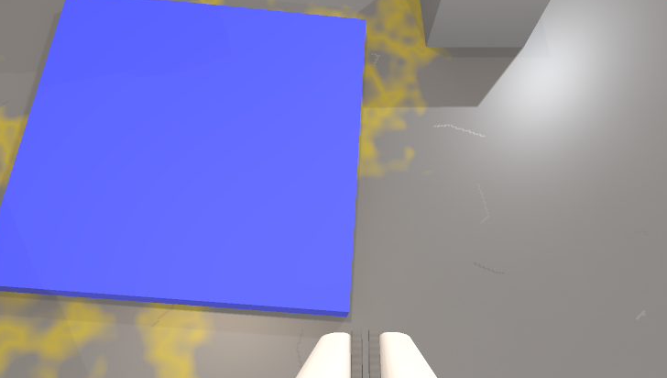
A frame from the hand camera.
the tile at column 187, row 159 depth (from camera) - 184 mm
nearest to cam (the spot at column 257, row 233|the spot at column 471, row 95) - the spot at column 257, row 233
the spot at column 617, row 186 depth from viewpoint - 197 mm
distance between the tile at column 187, row 159 and the spot at column 257, row 233 - 33 mm
lens-to-spot at column 364, row 50 distance - 204 mm
the spot at column 483, row 279 distance from lens - 182 mm
